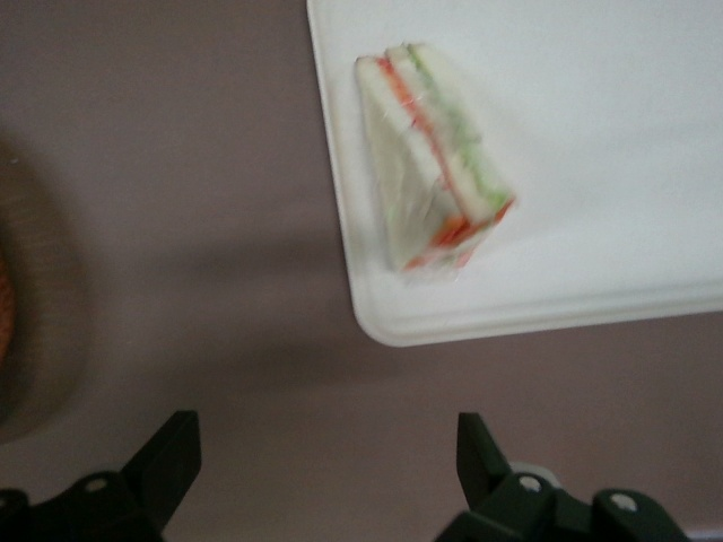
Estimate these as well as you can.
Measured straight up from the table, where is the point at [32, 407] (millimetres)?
0 mm.
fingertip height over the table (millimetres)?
171 mm.
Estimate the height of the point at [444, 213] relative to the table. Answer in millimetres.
60 mm.
